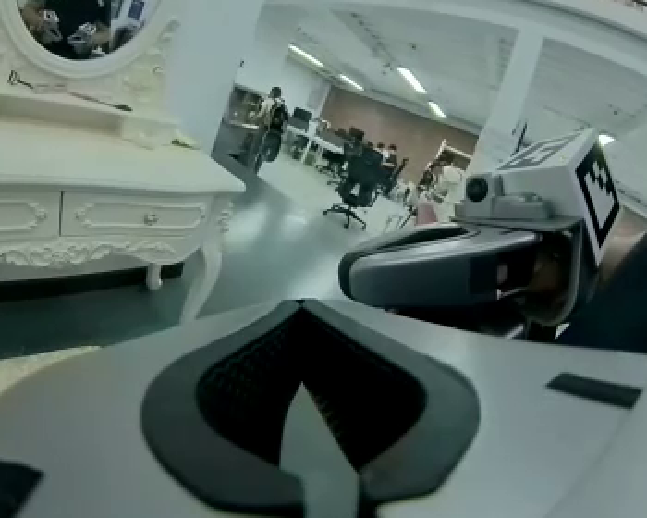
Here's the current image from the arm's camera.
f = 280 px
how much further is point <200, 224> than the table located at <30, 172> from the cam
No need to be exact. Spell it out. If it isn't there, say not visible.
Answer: Forty-two centimetres.
